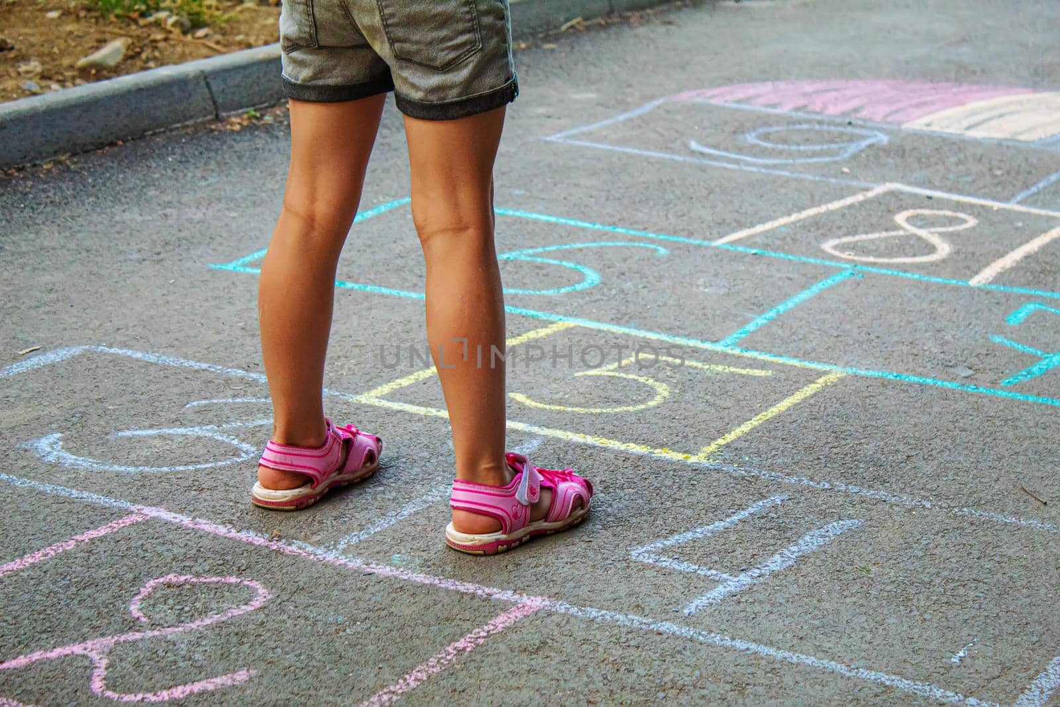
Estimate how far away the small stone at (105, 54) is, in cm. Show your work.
Endpoints: (76, 67), (127, 38)
Actual size ≈ 32.0 cm
Size in pixels = √((127 − 76)² + (67 − 38)²) = 59 px
Focal length ≈ 1260 px
Distance from the camera = focal length × actual size / size in pixels = 1260 × 32.0 / 59 = 683.4 cm
